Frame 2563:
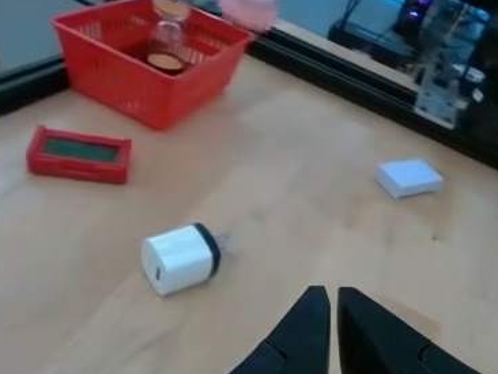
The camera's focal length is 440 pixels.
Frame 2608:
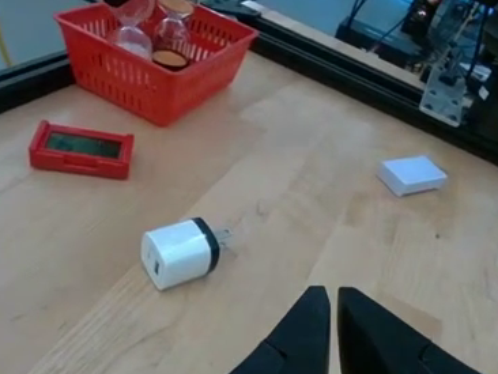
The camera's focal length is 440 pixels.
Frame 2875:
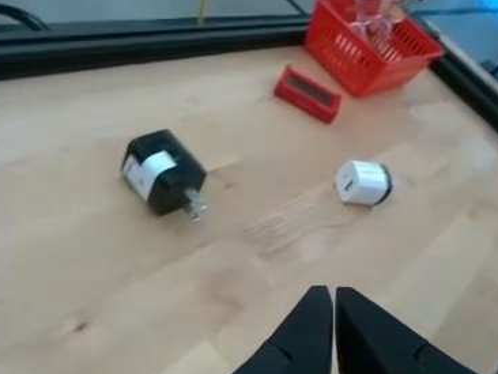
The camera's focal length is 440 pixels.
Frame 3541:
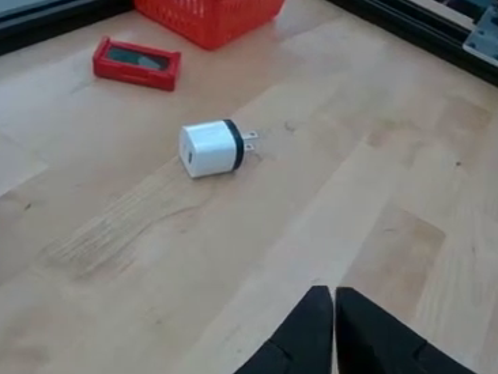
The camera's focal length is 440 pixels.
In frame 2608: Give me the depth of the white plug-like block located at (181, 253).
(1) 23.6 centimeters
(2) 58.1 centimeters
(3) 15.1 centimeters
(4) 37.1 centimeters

1

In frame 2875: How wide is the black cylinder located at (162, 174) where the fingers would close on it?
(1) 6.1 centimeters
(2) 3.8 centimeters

2

